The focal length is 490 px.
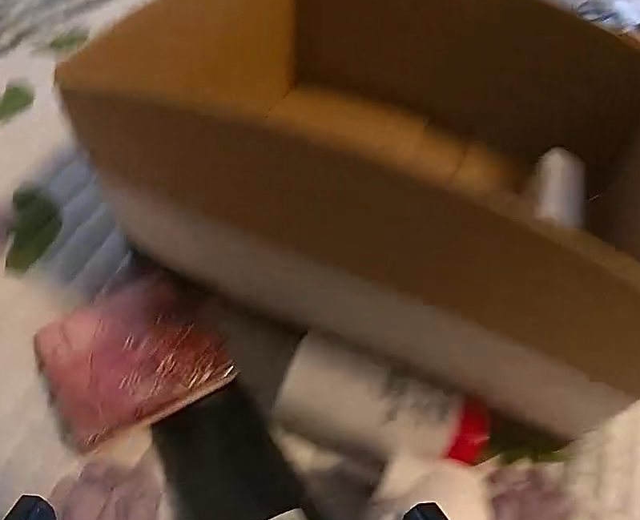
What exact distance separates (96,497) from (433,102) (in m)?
0.277

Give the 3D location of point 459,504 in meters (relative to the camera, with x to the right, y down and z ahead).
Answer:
(0.047, 0.073, 0.138)

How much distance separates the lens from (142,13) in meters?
0.166

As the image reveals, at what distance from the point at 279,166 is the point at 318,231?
0.073 ft

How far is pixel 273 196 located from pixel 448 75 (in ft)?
0.623

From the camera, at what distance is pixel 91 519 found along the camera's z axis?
0.460ft

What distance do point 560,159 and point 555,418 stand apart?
0.447 feet

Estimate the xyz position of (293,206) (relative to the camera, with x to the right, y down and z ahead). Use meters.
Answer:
(-0.007, -0.015, 0.136)

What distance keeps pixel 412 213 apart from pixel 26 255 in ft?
0.586

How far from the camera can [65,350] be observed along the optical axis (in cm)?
18.1

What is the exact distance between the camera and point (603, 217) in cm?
25.1

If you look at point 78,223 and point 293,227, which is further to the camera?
point 78,223

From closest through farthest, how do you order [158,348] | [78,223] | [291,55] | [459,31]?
[158,348]
[78,223]
[459,31]
[291,55]

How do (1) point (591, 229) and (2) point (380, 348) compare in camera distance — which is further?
(1) point (591, 229)

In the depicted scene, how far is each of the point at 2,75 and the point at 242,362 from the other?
0.249 meters

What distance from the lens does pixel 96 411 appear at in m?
0.158

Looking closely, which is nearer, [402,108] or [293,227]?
[293,227]

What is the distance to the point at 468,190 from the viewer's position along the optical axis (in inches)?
4.30

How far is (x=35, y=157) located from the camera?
233 mm

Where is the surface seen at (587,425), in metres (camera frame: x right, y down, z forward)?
(0.098, 0.052, 0.151)

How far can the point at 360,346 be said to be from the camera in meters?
0.173

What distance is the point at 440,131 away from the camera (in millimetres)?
295

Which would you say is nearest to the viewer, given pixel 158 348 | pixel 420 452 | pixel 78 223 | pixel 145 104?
pixel 145 104
